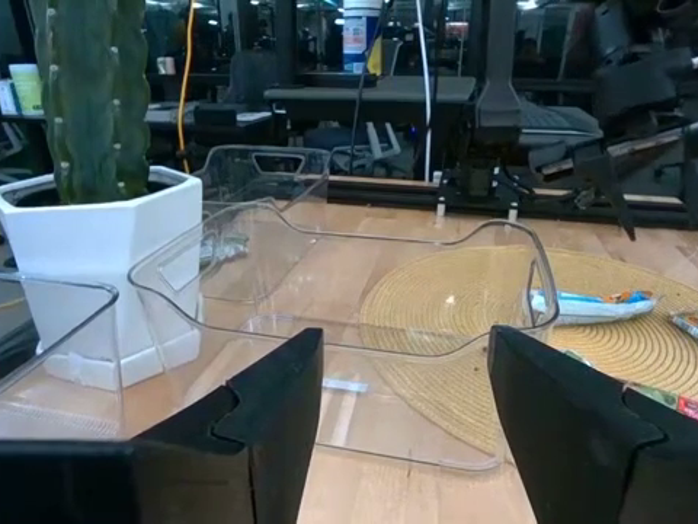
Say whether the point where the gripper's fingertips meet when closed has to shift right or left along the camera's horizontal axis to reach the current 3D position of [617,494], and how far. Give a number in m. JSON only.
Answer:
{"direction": "right", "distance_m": 0.024}

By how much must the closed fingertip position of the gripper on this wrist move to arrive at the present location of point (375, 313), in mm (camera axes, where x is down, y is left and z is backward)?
(31, -15, -355)

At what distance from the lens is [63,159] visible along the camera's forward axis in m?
0.322

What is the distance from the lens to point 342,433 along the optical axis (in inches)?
12.52

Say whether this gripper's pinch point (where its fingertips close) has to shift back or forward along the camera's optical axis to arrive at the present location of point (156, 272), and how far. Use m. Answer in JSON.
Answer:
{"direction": "forward", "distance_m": 0.230}

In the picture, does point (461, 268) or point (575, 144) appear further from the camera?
point (461, 268)

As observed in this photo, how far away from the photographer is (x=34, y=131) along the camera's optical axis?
9.831ft

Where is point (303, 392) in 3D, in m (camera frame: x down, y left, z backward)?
(0.023, 0.008, -0.082)

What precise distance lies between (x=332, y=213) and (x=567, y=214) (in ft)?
1.202

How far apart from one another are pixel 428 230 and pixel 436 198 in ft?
0.329

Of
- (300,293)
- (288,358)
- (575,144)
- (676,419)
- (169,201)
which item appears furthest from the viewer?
(300,293)

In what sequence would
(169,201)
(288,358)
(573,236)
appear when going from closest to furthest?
(288,358)
(169,201)
(573,236)

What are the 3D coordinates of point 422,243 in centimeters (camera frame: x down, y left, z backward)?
(-2.4, -9.9, -63.6)

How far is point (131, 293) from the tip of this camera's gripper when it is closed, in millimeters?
279

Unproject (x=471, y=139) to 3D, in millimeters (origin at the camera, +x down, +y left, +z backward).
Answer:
(-178, -178, -680)

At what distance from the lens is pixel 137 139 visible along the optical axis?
0.345 metres

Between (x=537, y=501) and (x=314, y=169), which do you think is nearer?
(x=537, y=501)

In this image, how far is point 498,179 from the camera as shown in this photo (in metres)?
0.735

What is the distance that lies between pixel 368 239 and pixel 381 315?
0.202m

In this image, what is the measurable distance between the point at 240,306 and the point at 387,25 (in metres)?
1.146

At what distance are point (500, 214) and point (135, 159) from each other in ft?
1.817

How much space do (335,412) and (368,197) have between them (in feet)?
1.674

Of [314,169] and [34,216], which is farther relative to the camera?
[314,169]

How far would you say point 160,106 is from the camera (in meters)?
2.286

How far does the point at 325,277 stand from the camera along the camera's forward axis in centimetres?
53.9

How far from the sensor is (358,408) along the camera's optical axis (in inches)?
13.42

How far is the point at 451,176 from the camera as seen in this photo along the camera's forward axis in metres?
0.810
